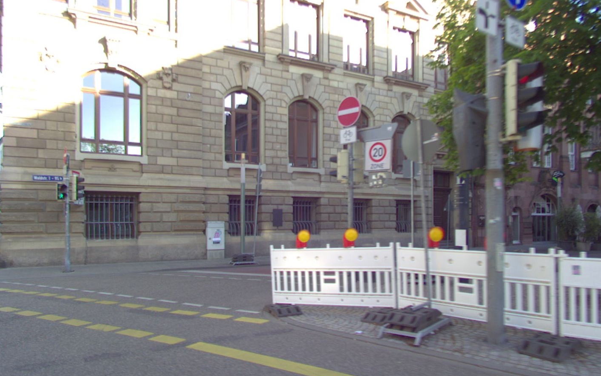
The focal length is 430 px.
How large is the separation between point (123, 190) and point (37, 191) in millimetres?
3088

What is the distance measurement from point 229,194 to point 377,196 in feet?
27.0

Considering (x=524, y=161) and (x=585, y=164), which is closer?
(x=585, y=164)

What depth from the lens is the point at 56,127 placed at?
15.7 m

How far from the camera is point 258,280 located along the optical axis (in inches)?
439

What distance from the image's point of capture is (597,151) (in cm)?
775

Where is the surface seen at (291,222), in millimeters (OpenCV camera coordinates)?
(-451, 1599, 20354)

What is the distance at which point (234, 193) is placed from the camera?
64.3ft

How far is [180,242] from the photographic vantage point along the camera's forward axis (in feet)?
57.3

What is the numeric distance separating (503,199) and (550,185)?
30.5 metres

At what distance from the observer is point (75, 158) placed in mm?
15882

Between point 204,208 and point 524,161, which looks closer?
point 524,161

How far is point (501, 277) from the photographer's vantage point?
5.01 meters

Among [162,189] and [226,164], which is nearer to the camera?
[162,189]

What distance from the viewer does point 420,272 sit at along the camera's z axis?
6.12m

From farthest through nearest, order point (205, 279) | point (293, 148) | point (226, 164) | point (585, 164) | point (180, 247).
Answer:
point (293, 148)
point (226, 164)
point (180, 247)
point (205, 279)
point (585, 164)

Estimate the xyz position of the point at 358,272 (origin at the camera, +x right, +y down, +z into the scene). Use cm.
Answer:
(94, 134, 687)

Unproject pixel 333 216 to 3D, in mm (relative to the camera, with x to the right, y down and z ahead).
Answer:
(1659, 1393, 21534)

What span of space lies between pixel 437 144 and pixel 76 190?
12894mm

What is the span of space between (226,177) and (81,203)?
5894 mm

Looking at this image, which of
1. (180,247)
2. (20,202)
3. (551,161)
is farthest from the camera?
(551,161)

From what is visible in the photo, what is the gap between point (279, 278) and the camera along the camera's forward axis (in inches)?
453

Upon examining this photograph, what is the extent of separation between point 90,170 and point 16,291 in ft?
26.0
